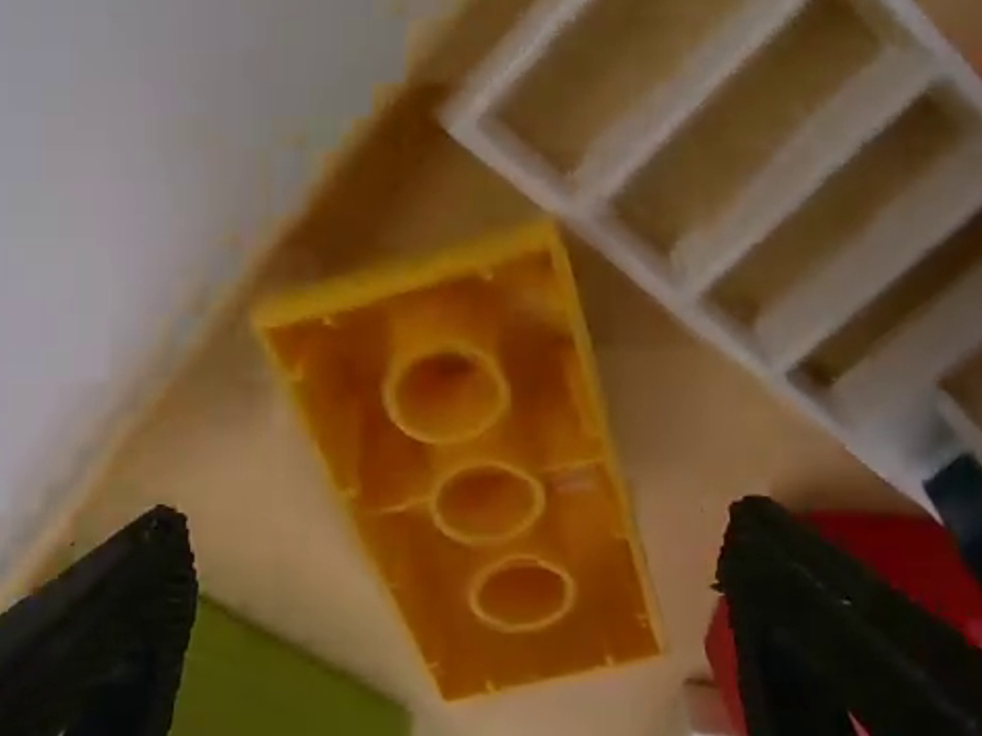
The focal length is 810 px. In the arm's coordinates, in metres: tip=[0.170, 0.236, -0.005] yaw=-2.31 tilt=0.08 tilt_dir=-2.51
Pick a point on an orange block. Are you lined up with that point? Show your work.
Orange block: at (505, 466)
Spot straight below the gripper: (458, 532)
Error right in the image ≈ 0.006 m
Error up in the image ≈ 0.008 m
Image right, in the arm's axes = (cos(yaw), sin(yaw)) = (cos(-2.31), sin(-2.31)) = (-0.674, -0.739)
Image up, in the arm's axes = (-sin(yaw), cos(yaw)) = (0.739, -0.674)
Move = error right × image right + error up × image up = 0.006 × (-0.674, -0.739) + 0.008 × (0.739, -0.674) = (0.002, -0.010) m
Target = tip + move = (0.170, 0.236) + (0.002, -0.010) = (0.172, 0.226) m
Distance to move = √(0.002² + (-0.010)²) = 0.010 m
Lined up (within 0.02 m)? 0.010 < 0.02, so yes
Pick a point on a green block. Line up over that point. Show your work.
Green block: at (275, 685)
Spot straight below the gripper: (458, 532)
Error right in the image ≈ -0.030 m
Error up in the image ≈ -0.052 m
Image right, in the arm's axes = (cos(yaw), sin(yaw)) = (cos(-2.31), sin(-2.31)) = (-0.674, -0.739)
Image up, in the arm's axes = (-sin(yaw), cos(yaw)) = (0.739, -0.674)
Move = error right × image right + error up × image up = -0.030 × (-0.674, -0.739) + (-0.052) × (0.739, -0.674) = (-0.018, 0.057) m
Target = tip + move = (0.170, 0.236) + (-0.018, 0.057) = (0.152, 0.293) m
Distance to move = √((-0.018)² + 0.057²) = 0.060 m
Lined up already (within 0.02 m)? 0.060 ≥ 0.02, so no
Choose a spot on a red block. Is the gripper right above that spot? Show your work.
Red block: at (927, 565)
Spot straight below the gripper: (458, 532)
Error right in the image ≈ 0.074 m
Error up in the image ≈ -0.026 m
Image right, in the arm's axes = (cos(yaw), sin(yaw)) = (cos(-2.31), sin(-2.31)) = (-0.674, -0.739)
Image up, in the arm's axes = (-sin(yaw), cos(yaw)) = (0.739, -0.674)
Move = error right × image right + error up × image up = 0.074 × (-0.674, -0.739) + (-0.026) × (0.739, -0.674) = (-0.069, -0.037) m
Target = tip + move = (0.170, 0.236) + (-0.069, -0.037) = (0.101, 0.199) m
Distance to move = √((-0.069)² + (-0.037)²) = 0.078 m
Lined up (within 0.02 m)? 0.078 ≥ 0.02, so no
